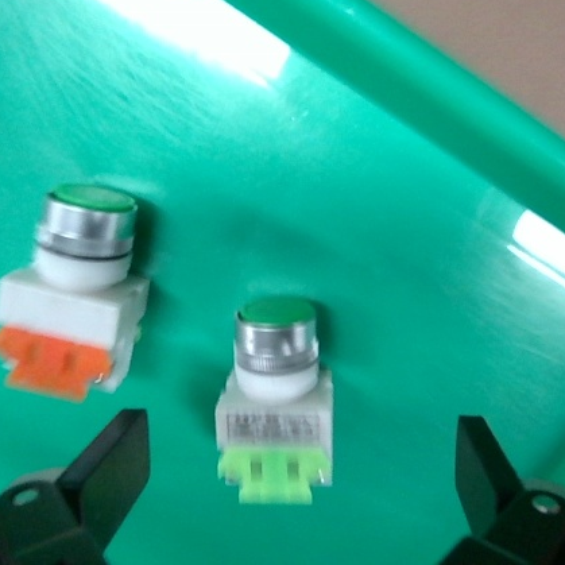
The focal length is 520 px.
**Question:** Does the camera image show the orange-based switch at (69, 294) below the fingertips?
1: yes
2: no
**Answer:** 2: no

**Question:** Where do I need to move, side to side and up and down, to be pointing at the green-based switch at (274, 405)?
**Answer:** 9 mm left, 12 mm up

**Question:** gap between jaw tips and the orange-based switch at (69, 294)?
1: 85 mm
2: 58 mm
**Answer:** 1: 85 mm

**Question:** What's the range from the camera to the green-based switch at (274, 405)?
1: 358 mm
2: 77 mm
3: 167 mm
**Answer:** 3: 167 mm

